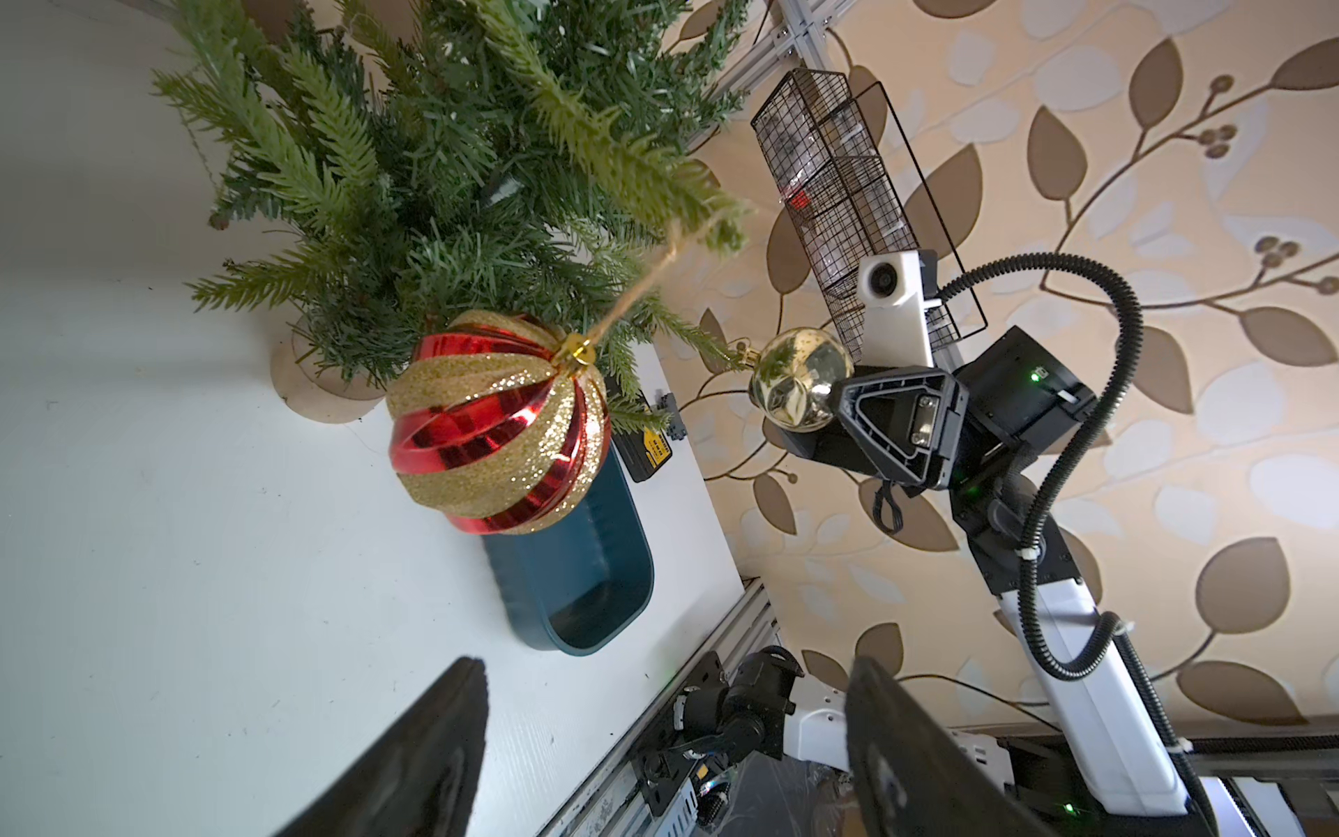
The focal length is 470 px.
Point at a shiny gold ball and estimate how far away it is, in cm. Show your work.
Position in the image: (802, 364)
Edges: (779, 425), (821, 330)
Size in pixels = √((821 − 779)² + (425 − 330)²) = 104 px
Physical size ≈ 5.8 cm
Distance from the camera = focal length × physical size / size in pixels = 470 × 5.8 / 104 = 26.2 cm
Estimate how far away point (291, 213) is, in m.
0.192
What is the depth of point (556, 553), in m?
0.505
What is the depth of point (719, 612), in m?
0.705
